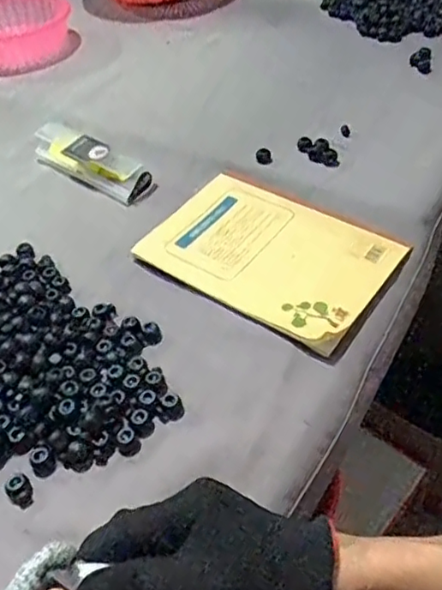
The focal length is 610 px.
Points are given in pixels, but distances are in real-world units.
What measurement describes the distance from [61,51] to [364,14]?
18.05 inches

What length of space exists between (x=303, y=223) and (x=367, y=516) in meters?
0.429

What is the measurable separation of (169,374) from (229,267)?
11.4cm

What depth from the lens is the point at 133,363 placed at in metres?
0.466

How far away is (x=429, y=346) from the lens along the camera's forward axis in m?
0.942

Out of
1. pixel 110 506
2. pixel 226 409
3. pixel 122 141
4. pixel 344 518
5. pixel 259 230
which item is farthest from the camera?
pixel 344 518

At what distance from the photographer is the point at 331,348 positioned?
0.456 meters

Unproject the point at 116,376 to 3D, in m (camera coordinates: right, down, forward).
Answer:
(-0.078, 0.060, 0.458)

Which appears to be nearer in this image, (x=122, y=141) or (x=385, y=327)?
(x=385, y=327)

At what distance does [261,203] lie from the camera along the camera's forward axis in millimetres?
587

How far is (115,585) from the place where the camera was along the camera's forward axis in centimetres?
30.6

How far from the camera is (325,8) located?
917 millimetres

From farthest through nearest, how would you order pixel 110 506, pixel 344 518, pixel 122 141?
pixel 344 518, pixel 122 141, pixel 110 506

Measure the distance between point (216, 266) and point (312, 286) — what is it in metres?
0.089

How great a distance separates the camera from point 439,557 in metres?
0.313

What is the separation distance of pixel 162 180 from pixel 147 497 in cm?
36.0

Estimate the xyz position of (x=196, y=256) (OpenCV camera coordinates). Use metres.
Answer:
(-0.022, -0.035, 0.547)

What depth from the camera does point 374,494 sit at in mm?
792

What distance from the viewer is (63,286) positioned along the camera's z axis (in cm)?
53.6

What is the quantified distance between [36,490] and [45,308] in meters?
0.155

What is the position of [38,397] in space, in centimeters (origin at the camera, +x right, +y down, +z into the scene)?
(-12.9, 7.2, 43.8)

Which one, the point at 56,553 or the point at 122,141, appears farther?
the point at 122,141

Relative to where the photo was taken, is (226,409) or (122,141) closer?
(226,409)
